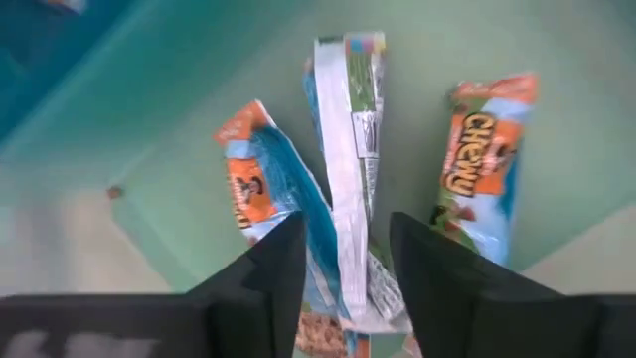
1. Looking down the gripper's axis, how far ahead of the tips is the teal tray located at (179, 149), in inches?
Approximately 2.8 in
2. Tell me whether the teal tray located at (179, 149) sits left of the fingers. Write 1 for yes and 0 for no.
1
